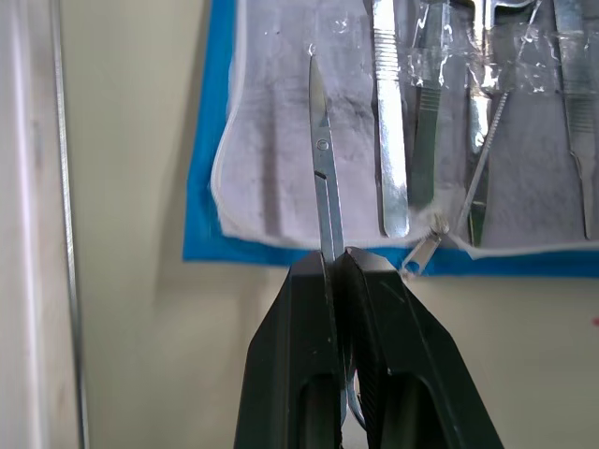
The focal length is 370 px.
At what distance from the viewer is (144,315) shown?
144mm

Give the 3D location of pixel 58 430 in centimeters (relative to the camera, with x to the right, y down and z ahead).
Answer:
(-9.3, 8.0, 13.7)

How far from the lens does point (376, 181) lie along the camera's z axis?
0.453ft

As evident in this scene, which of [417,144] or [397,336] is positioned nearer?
[397,336]

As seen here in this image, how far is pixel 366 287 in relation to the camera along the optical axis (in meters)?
0.07

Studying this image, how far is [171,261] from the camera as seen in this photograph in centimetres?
14.7

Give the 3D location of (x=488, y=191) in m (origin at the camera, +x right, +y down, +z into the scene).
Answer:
(0.075, -0.012, 0.147)

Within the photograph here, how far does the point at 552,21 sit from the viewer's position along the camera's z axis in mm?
156

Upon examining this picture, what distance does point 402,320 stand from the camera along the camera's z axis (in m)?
0.07

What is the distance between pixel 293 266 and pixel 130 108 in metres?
0.12

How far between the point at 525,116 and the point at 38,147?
0.21 metres

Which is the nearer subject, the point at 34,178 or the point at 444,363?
the point at 444,363

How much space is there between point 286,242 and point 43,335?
104mm

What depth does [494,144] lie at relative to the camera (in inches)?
5.88

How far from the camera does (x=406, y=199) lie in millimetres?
138

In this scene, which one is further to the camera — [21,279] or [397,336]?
[21,279]

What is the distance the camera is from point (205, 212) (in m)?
0.14

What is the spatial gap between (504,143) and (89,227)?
17.5cm

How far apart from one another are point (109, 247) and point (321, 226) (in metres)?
0.09

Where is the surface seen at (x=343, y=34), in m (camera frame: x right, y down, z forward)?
(0.017, -0.076, 0.148)

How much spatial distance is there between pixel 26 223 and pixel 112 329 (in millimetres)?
56
